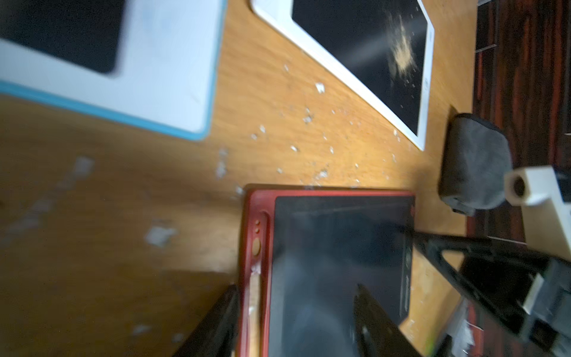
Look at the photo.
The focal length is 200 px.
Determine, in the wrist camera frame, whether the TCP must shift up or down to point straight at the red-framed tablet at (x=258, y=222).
up
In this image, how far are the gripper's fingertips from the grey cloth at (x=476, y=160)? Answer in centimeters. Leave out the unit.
38.3
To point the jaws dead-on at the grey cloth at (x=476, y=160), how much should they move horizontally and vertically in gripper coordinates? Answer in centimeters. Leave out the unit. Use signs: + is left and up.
(-29.8, -3.0)
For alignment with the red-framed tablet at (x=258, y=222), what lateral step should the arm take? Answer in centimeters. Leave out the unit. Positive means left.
+1.7
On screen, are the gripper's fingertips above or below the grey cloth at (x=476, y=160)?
below
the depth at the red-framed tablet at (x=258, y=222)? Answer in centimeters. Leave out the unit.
10.2
